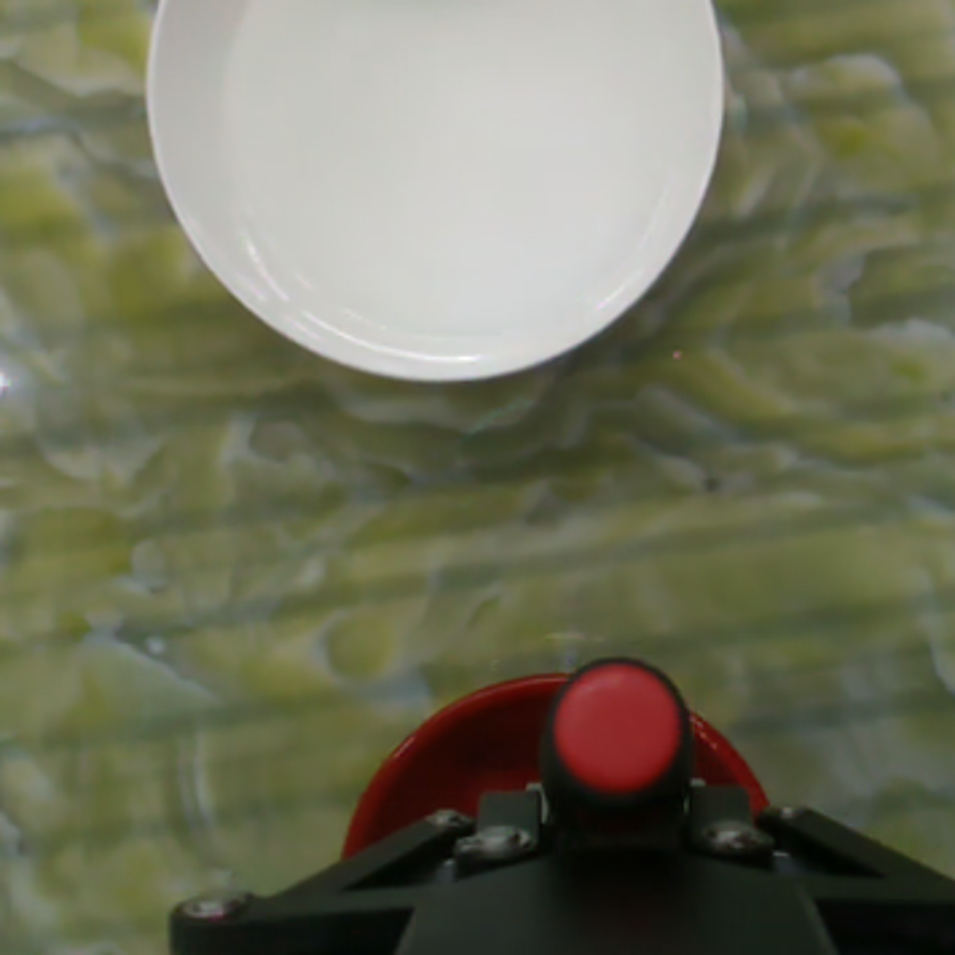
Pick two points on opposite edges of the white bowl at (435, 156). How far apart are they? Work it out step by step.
Actual size ≈ 17.2 cm
Opposite edges: (167, 190), (704, 190)
Size in pixels = 704 − 167 = 537 px
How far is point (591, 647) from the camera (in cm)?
48.8
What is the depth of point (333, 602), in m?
0.484
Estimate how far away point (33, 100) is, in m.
0.465
